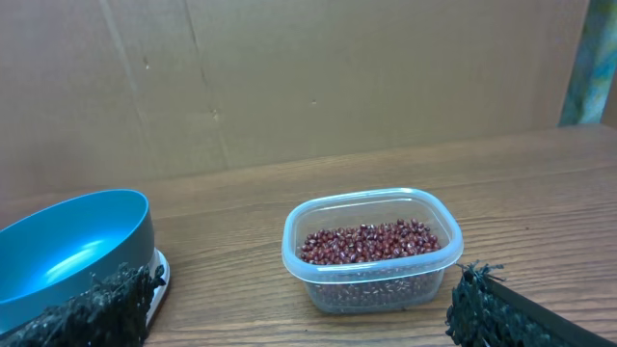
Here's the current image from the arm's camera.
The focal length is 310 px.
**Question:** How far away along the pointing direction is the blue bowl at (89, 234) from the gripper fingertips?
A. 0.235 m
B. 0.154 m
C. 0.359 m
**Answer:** A

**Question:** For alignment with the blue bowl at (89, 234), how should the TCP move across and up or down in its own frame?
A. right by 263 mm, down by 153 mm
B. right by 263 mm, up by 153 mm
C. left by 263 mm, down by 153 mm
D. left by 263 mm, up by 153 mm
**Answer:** C

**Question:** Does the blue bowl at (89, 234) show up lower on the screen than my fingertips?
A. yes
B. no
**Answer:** B

